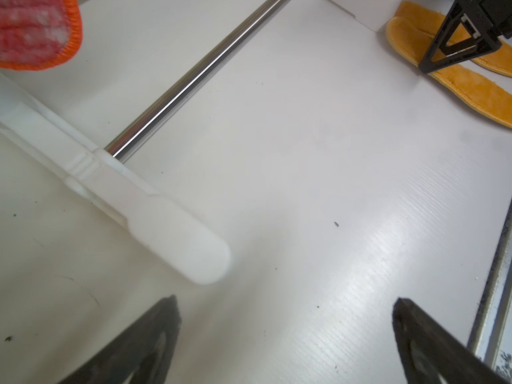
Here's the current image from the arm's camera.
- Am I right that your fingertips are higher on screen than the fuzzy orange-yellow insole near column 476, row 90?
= no
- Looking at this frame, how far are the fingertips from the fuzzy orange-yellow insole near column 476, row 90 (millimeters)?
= 378
